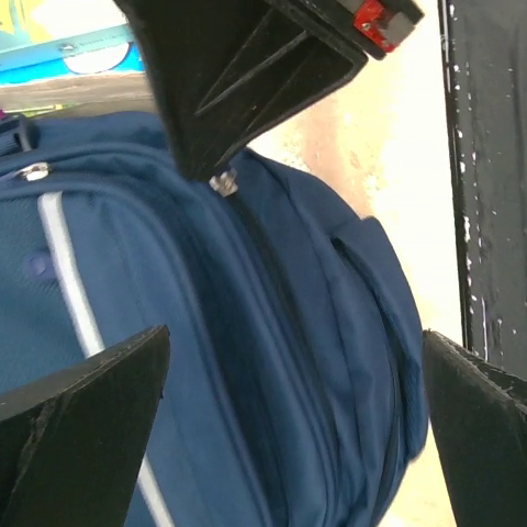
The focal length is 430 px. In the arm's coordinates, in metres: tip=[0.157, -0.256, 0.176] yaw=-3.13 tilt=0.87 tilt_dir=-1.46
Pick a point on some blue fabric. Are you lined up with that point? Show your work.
Blue fabric: pixel (291, 423)
Where the gripper would land if lowered straight down: (314, 318)
Error right in the picture: about -0.009 m
Error up in the picture: about -0.047 m
Picture right, in the arm's axes = (cos(yaw), sin(yaw)) = (cos(-3.13), sin(-3.13)) = (-1.000, -0.012)
Picture up, in the arm's axes = (-sin(yaw), cos(yaw)) = (0.012, -1.000)
Move = error right * picture right + error up * picture up = -0.009 * (-1.000, -0.012) + (-0.047) * (0.012, -1.000) = (0.008, 0.047) m
New position = tip + move = (0.157, -0.256) + (0.008, 0.047) = (0.165, -0.209) m
Length of the move = sqrt(0.008^2 + 0.047^2) = 0.048 m
Lined up (within 0.02 m)? 0.048 >= 0.02, so no
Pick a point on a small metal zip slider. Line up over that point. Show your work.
Small metal zip slider: pixel (37, 170)
Where the gripper would land if lowered straight down: (314, 318)
Error right in the picture: about -0.122 m
Error up in the picture: about 0.069 m
Picture right, in the arm's axes = (cos(yaw), sin(yaw)) = (cos(-3.13), sin(-3.13)) = (-1.000, -0.012)
Picture up, in the arm's axes = (-sin(yaw), cos(yaw)) = (0.012, -1.000)
Move = error right * picture right + error up * picture up = -0.122 * (-1.000, -0.012) + 0.069 * (0.012, -1.000) = (0.123, -0.068) m
New position = tip + move = (0.157, -0.256) + (0.123, -0.068) = (0.280, -0.324) m
Length of the move = sqrt(0.123^2 + (-0.068)^2) = 0.141 m
Already lined up (within 0.02 m)? 0.141 >= 0.02, so no
